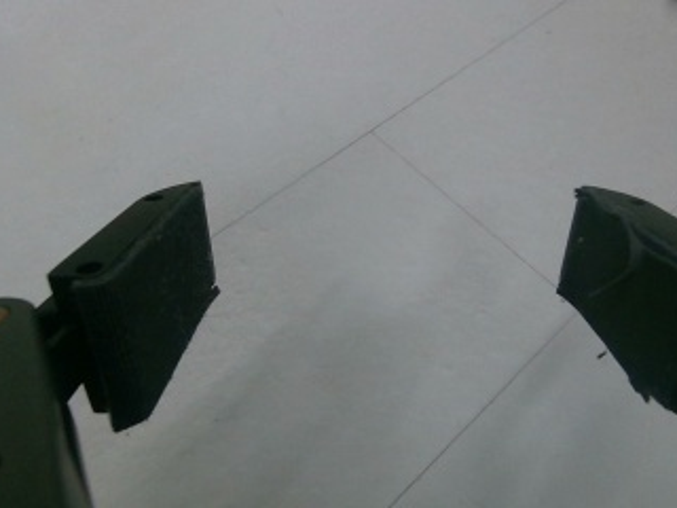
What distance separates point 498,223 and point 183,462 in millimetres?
117

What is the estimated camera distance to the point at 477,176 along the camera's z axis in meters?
0.16

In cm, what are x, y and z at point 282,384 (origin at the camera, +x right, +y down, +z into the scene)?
(-1.5, 3.6, 12.8)

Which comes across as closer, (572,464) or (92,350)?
(92,350)

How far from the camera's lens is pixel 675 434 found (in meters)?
0.12

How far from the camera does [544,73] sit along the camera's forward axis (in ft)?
0.60

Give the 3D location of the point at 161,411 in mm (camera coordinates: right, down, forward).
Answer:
(-47, 42, 125)

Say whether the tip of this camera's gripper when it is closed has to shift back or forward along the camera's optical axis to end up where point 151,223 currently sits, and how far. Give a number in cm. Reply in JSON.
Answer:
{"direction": "back", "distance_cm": 2.2}

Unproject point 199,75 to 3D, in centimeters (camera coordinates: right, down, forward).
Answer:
(-5.6, -7.2, 18.7)

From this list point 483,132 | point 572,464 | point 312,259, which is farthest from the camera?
point 483,132

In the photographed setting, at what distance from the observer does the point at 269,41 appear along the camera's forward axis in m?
0.20

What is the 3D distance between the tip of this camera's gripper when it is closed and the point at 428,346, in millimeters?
43

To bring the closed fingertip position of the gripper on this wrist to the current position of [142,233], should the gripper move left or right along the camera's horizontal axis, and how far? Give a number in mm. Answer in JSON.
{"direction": "left", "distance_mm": 43}

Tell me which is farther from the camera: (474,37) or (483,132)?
(474,37)

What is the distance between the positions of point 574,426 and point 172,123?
0.17m

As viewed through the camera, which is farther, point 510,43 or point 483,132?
point 510,43

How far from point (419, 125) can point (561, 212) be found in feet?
0.20

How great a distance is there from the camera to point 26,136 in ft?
0.57

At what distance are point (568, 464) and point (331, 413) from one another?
6.3 centimetres

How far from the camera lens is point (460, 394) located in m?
0.12

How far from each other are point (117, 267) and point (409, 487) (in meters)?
0.09

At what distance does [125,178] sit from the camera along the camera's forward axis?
164mm

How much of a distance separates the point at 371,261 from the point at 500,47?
11.6cm

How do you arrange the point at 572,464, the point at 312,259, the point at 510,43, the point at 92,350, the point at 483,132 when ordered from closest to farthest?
the point at 92,350 < the point at 572,464 < the point at 312,259 < the point at 483,132 < the point at 510,43

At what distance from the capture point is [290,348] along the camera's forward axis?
13.2cm

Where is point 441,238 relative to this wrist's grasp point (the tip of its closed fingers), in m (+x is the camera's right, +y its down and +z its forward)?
(0.024, -0.001, 0.041)

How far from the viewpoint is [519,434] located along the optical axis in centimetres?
11.9
